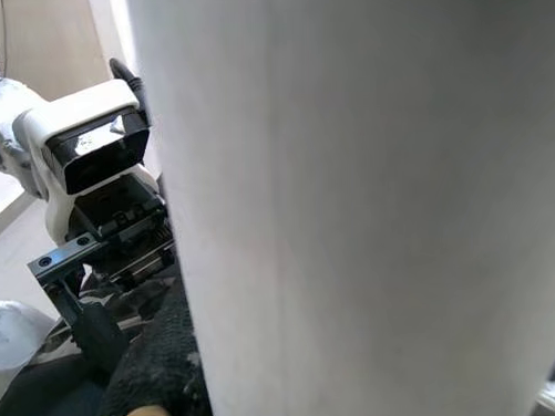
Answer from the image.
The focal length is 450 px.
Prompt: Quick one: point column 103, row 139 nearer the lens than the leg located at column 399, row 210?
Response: no

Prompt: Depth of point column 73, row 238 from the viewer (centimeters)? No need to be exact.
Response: approximately 22 centimeters

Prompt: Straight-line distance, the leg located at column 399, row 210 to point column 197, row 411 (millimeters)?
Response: approximately 41 millimeters

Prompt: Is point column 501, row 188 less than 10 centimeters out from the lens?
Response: yes

